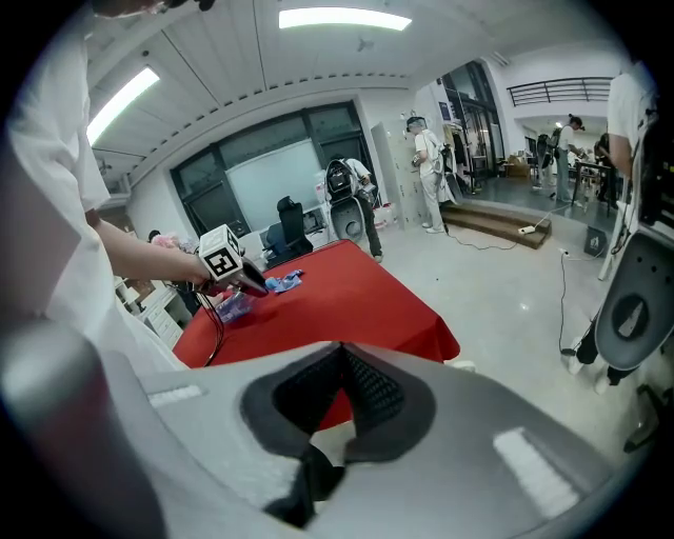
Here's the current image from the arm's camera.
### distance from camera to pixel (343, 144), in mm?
2529

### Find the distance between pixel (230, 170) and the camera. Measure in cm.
221.0

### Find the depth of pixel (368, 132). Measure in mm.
2306

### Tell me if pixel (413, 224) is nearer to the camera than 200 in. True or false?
true

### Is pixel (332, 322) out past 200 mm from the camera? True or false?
true

